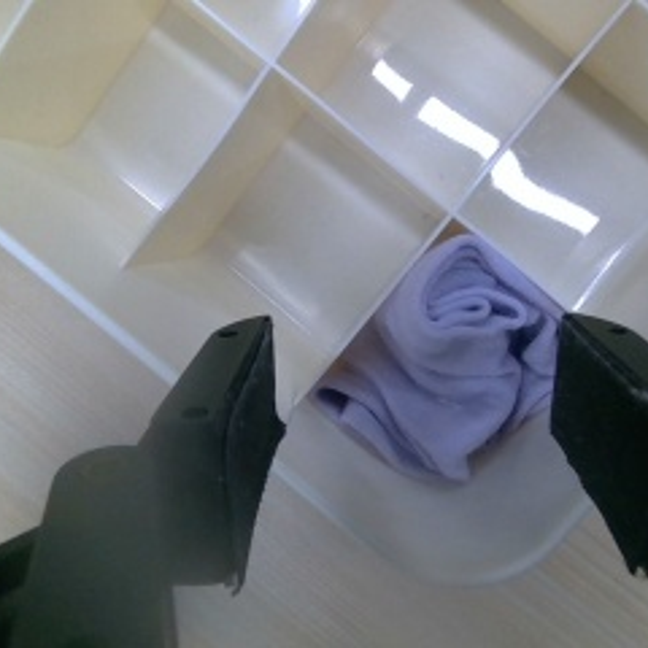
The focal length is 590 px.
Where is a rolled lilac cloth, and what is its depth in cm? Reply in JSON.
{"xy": [454, 365], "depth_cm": 15.7}
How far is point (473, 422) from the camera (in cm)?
16.1
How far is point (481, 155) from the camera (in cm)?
18.6
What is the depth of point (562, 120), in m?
0.183
